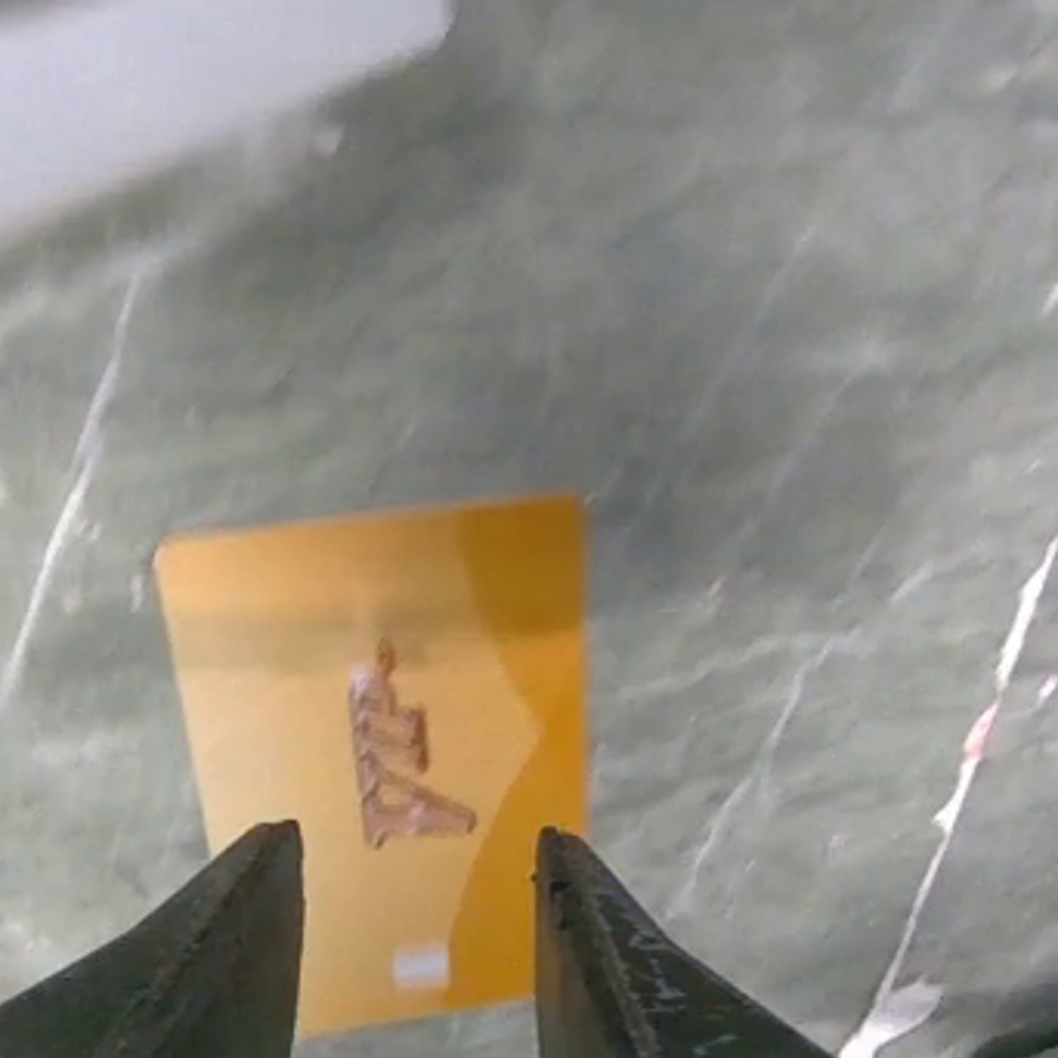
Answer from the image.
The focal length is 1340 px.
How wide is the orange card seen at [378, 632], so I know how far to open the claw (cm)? 5.4 centimeters
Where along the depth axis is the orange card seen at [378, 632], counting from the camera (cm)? 17.5 centimeters
